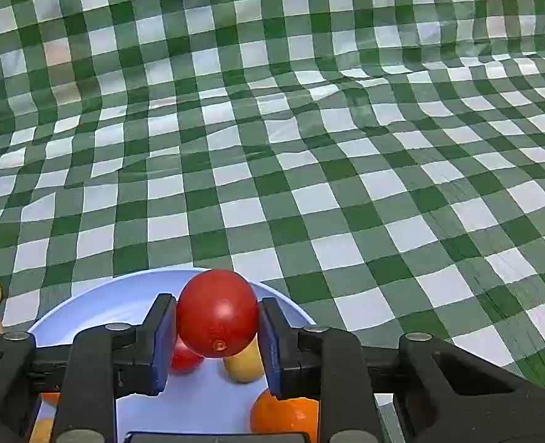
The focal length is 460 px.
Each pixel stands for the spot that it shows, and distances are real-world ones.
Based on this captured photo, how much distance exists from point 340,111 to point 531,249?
0.25m

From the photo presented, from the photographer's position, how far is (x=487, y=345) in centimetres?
26.4

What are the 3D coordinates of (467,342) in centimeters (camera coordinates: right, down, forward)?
(12.4, 7.6, 26.8)

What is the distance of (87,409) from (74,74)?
55.4 cm

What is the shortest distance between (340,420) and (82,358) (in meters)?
0.05

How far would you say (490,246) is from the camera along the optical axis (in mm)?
329

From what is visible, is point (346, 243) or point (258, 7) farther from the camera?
point (258, 7)

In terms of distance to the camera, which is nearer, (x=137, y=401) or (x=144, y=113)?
(x=137, y=401)

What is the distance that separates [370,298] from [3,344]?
0.26 meters

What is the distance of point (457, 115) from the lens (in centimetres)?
48.7

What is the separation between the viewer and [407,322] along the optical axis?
286 millimetres

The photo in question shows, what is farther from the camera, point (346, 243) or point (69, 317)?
point (346, 243)

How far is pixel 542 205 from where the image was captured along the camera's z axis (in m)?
0.35

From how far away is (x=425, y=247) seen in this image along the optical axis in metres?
0.34

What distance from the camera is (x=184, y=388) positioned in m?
0.26

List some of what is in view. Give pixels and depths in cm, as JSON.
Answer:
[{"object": "red fruit", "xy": [216, 321], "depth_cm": 13.5}]

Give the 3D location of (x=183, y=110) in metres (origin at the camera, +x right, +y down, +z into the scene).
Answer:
(-0.101, -0.126, 0.513)

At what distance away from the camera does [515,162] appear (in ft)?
1.32
